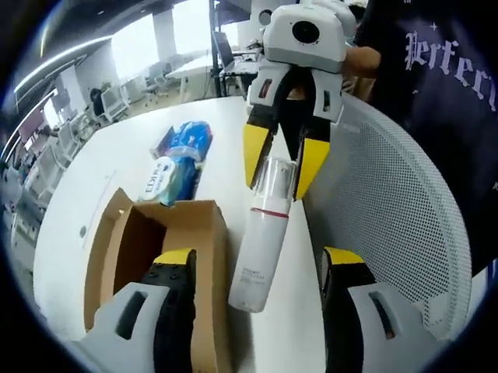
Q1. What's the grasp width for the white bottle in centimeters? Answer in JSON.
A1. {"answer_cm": 2.7}

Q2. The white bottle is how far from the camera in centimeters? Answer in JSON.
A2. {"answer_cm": 9.8}

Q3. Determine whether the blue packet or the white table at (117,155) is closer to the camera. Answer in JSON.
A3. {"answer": "blue packet"}

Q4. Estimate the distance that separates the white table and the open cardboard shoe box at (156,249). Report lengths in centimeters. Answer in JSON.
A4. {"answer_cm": 46.5}

